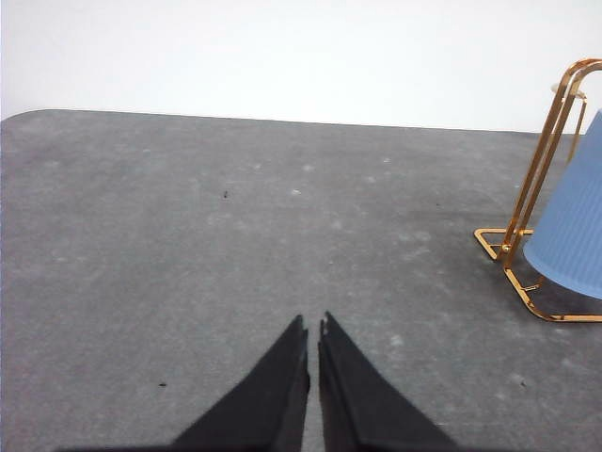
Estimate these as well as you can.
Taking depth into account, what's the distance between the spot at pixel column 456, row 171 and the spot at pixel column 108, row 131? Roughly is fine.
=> 48cm
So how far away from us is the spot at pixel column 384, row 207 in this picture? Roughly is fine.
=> 46cm
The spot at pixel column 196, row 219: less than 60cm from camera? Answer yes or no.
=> yes
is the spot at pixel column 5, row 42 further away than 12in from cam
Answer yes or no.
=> yes
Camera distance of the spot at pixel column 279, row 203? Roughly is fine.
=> 45cm
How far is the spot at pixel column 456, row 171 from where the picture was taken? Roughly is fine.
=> 56cm
